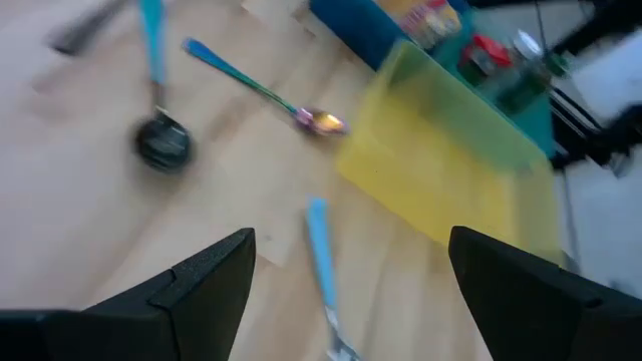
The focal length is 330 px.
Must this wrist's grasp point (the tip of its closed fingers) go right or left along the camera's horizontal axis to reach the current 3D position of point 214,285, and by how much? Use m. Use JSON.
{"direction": "left", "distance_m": 0.036}

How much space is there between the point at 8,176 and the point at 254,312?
0.17 metres

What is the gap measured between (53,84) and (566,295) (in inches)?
12.06

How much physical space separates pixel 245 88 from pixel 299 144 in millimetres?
75

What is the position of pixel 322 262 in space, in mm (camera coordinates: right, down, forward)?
(-1, 64, 263)

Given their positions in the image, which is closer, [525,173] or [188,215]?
[188,215]

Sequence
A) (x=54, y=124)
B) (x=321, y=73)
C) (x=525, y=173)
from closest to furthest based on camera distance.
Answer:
(x=54, y=124), (x=321, y=73), (x=525, y=173)

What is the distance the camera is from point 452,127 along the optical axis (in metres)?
0.45

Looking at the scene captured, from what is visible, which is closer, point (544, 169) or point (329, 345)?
point (329, 345)

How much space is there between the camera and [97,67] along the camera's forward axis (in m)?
0.25

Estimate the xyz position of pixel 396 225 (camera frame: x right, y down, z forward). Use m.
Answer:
(0.075, 0.043, 0.334)

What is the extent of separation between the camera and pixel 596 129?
2.285 ft

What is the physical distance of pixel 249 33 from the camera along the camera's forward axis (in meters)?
0.35

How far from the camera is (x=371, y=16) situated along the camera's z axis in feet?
1.29

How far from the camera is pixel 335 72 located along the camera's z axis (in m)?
0.40

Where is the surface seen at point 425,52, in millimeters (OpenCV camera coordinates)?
(122, -157, 388)

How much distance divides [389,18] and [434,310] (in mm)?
329

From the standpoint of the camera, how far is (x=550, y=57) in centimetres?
51.3

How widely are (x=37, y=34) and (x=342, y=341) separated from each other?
325 mm

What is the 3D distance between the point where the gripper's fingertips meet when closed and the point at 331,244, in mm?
179

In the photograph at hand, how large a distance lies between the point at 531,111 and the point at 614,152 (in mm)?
299

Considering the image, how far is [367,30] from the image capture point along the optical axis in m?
0.41

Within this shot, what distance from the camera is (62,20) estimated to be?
25.3cm

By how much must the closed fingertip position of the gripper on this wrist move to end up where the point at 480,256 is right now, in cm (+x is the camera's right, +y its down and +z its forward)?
(3.3, 0.1, -2.2)

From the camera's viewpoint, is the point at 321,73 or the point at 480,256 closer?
the point at 480,256

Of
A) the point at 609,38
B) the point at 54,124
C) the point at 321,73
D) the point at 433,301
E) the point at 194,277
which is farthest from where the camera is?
the point at 609,38

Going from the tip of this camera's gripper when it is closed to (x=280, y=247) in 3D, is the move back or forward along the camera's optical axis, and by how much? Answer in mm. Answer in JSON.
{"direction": "forward", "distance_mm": 151}
